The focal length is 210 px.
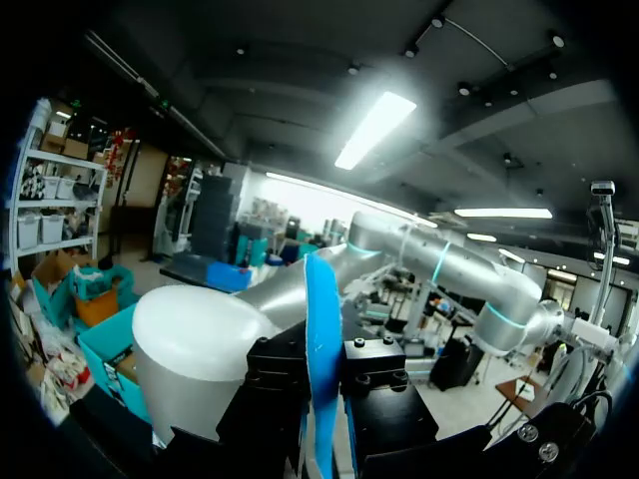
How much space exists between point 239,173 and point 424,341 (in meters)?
4.91

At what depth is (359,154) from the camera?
2.63m

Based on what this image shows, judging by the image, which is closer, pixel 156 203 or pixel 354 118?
pixel 354 118

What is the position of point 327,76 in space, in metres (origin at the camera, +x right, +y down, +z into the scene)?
(0.032, -1.859, 1.780)

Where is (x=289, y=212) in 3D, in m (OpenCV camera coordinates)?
(-0.857, -0.787, 4.955)

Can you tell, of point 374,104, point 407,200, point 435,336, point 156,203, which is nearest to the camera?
point 374,104

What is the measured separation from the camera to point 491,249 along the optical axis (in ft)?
15.69

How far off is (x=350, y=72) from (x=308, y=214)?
3.62 meters

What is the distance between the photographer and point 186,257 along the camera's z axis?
1.38 meters

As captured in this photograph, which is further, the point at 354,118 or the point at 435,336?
the point at 354,118

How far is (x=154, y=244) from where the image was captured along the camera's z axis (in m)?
3.23

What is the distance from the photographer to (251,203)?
192.77 inches

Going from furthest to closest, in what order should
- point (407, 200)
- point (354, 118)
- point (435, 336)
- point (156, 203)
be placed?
point (407, 200) → point (156, 203) → point (354, 118) → point (435, 336)

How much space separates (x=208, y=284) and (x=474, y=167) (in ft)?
11.49

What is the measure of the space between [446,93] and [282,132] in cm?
287.3

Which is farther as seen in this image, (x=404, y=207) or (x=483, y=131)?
(x=404, y=207)

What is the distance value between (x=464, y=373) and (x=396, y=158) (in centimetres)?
327.5

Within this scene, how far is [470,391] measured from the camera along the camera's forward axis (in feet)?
5.04

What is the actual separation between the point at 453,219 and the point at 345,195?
112.74 inches

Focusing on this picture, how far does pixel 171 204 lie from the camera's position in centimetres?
341.5

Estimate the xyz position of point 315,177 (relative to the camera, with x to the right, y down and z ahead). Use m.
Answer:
(-0.227, -1.544, 4.633)

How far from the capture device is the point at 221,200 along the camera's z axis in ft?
5.33

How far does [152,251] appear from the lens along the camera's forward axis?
10.836 feet
